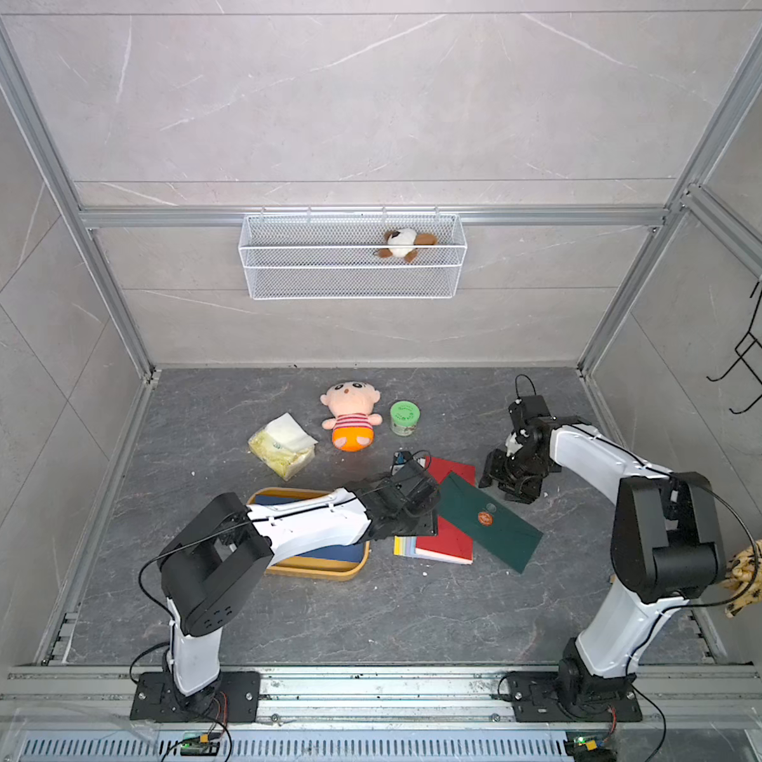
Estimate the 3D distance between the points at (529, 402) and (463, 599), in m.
0.380
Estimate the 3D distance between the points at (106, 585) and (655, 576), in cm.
88.1
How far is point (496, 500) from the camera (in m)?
0.974
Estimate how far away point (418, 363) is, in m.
1.253
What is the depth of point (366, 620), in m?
0.830
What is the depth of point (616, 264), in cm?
103.9
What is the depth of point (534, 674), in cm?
76.6
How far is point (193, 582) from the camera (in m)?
0.481
